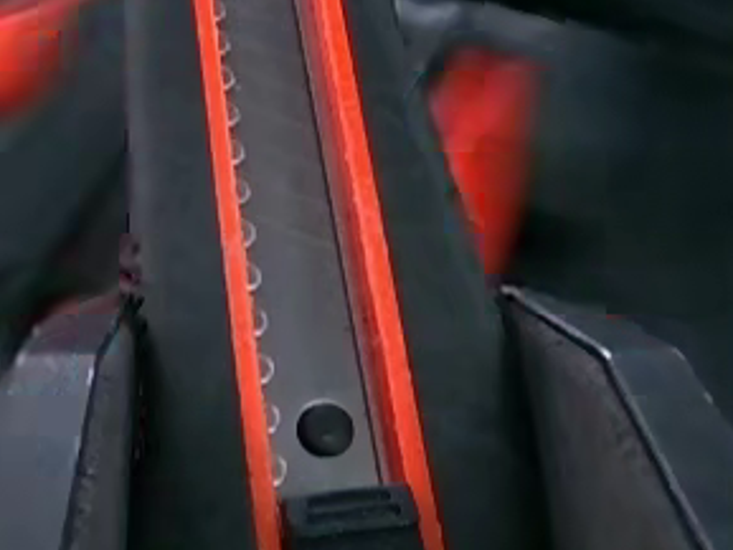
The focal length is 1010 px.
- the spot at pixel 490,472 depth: 0.081 m
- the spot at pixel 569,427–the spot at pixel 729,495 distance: 0.015 m
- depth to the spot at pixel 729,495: 0.065 m
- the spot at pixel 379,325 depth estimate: 0.087 m
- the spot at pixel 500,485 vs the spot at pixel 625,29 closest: the spot at pixel 500,485
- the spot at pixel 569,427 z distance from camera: 0.078 m
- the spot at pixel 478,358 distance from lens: 0.087 m
